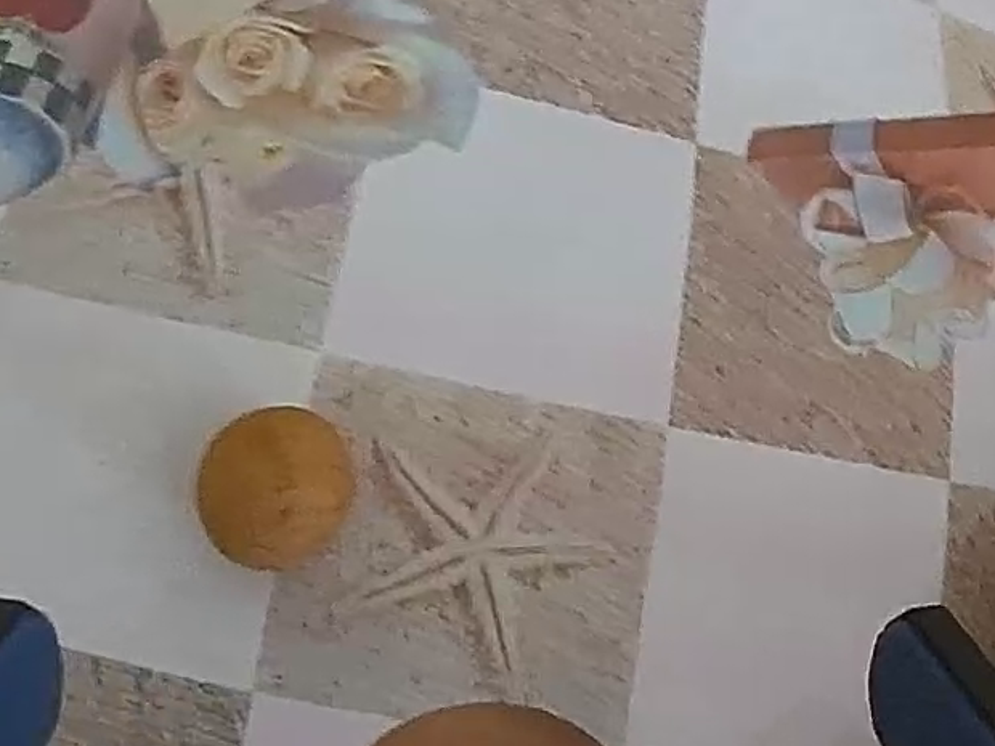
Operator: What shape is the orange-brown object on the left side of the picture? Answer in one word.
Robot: Round
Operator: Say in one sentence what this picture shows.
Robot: It shows a view from above of a gripper over a patterned, checked surface with a rounded orange-brown object resting on it and another partly in view at the bottom.
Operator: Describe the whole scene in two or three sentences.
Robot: A round, orange-brown object sits on a surface printed with white and sandy-brown checks, with pictures of a starfish, pale roses and a reddish box-like item tied with ribbon. Part of another rounded brown object shows at the bottom edge. Dark blue and black gripper tips are visible at the lower left and lower right.
Operator: What's the grasp width for the object seen at (273, 486)? In metres, please. Number only.
Robot: 0.025
